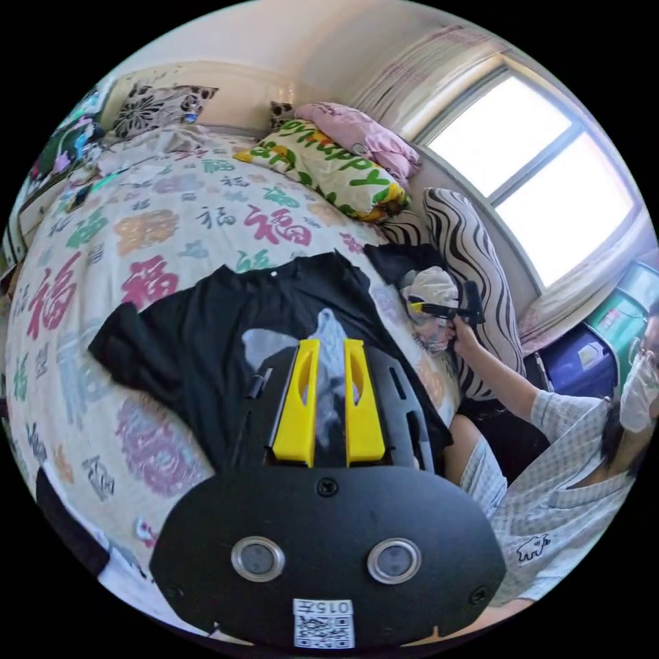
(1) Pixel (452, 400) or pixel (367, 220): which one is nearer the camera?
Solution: pixel (452, 400)
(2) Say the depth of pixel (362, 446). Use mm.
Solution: 63
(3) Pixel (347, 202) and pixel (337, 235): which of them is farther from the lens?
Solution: pixel (347, 202)
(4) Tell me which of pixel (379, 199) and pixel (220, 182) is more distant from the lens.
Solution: pixel (379, 199)
